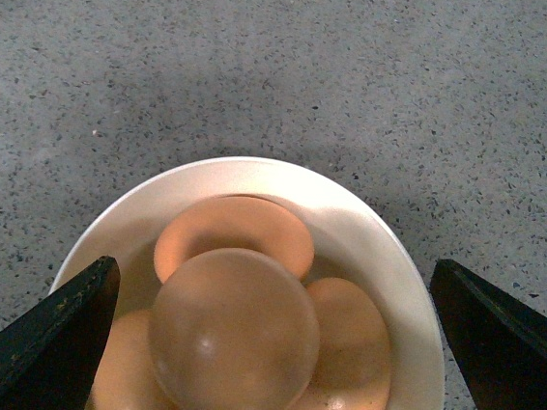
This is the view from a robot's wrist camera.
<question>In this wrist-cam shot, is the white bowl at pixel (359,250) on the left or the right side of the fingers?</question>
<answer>Right.</answer>
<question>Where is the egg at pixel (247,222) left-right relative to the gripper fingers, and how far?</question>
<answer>Left 0.5 centimetres.</answer>
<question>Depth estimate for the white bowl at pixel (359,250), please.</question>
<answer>12.8 centimetres.</answer>
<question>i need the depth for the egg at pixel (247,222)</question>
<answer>12.5 centimetres.</answer>
